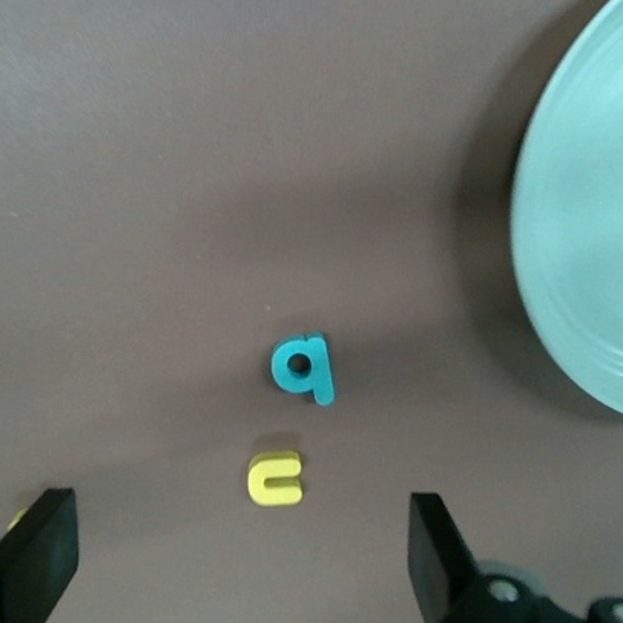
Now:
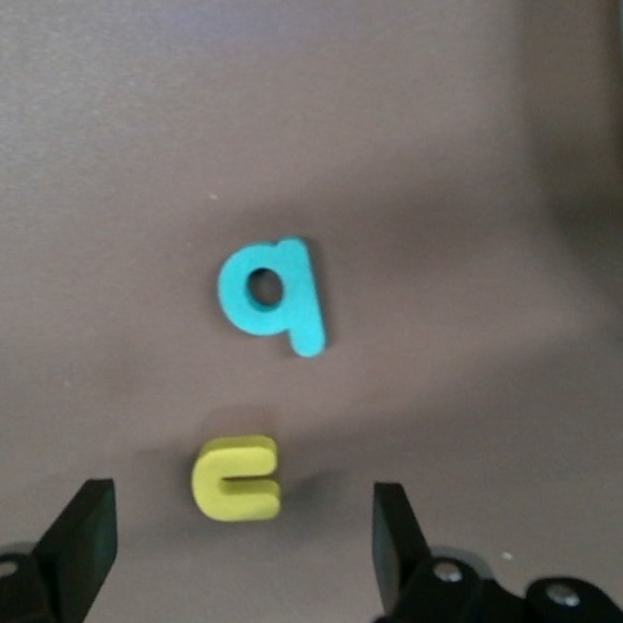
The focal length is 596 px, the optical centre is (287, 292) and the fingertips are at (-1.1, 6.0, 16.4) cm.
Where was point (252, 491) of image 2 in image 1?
[284, 486]
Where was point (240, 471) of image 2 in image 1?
[277, 474]
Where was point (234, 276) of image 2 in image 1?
[280, 358]
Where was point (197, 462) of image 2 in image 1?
[250, 468]
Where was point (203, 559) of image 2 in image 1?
[252, 531]
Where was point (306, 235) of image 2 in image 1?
[324, 331]
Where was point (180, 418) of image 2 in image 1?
[240, 440]
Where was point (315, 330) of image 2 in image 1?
[329, 391]
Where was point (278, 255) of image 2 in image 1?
[308, 346]
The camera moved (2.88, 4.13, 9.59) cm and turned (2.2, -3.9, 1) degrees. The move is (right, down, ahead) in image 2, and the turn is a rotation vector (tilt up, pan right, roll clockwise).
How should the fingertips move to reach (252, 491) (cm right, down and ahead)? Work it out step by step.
Same point in image 1: (284, 486)
Lens distortion: small
Without the rotation = (284, 486) rotated by (-2.2, 3.9, -1) degrees = (328, 512)
Disparity in x = 328 - 252 = 76 px
Pixels from centre = 328 - 287 = 41 px
Depth = (focal length · move right - pixels from centre · move ahead) / disparity = (596 · 2.88 - 41 · 9.59) / 76 = (1716.48 - 393.19) / 76 = 1323.29 / 76 = 17.4 cm
Right of the camera = (x - centre x) · depth / focal length = (252 - 287) · 17.4 / 596 = -1.0 cm
Down from the camera = (y - centre y) · depth / focal length = (491 - 292) · 17.4 / 596 = 5.8 cm
From the fingertips = (right, down, depth) - fingertips = (-1.0, 5.8, 17.4) - (-1.1, 6.0, 16.4) = (0.1, -0.2, 1.0) cm
Would the fingertips close on that exact spot? maybe
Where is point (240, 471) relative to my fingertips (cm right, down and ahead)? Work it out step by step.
Same point in image 1: (277, 474)
Lens distortion: small
Without the rotation = (277, 474) rotated by (-2.2, 3.9, -1) degrees = (321, 499)
Disparity in x = 321 - 240 = 81 px
Pixels from centre = 321 - 287 = 34 px
Depth = (focal length · move right - pixels from centre · move ahead) / disparity = (596 · 2.88 - 34 · 9.59) / 81 = (1716.48 - 326.06) / 81 = 1390.42 / 81 = 17.2 cm
Right of the camera = (x - centre x) · depth / focal length = (240 - 287) · 17.2 / 596 = -1.4 cm
Down from the camera = (y - centre y) · depth / focal length = (471 - 292) · 17.2 / 596 = 5.2 cm
From the fingertips = (right, down, depth) - fingertips = (-1.4, 5.2, 17.2) - (-1.1, 6.0, 16.4) = (-0.3, -0.8, 0.8) cm
Would the fingertips close on that exact spot? maybe
